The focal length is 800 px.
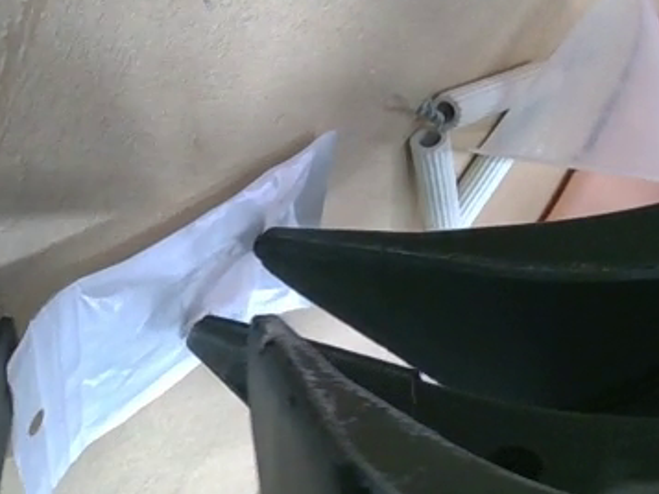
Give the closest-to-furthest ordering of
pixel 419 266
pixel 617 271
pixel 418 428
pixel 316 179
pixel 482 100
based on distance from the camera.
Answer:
pixel 418 428
pixel 617 271
pixel 419 266
pixel 316 179
pixel 482 100

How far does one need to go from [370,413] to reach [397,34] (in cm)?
11.7

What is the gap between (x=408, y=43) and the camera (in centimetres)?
19.8

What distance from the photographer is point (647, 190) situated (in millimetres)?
327

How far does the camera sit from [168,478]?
0.780ft

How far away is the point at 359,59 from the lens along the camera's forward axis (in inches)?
7.26

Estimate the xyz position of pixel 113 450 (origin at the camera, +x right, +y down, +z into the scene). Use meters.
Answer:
(-0.056, 0.053, 0.201)

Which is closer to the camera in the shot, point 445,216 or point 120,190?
point 120,190

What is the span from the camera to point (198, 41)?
5.53 inches

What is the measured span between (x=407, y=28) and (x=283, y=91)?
41mm

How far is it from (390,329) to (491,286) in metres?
0.033

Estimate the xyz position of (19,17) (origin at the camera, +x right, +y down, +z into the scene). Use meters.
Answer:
(-0.045, -0.034, 0.109)

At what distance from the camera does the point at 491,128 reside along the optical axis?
0.257 meters

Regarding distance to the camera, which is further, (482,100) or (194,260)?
(482,100)

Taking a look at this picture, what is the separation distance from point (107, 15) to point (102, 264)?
55 millimetres

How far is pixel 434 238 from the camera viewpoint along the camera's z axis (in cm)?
17.0

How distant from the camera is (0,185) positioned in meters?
0.123

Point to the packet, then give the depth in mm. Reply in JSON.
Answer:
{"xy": [150, 310], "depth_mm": 174}
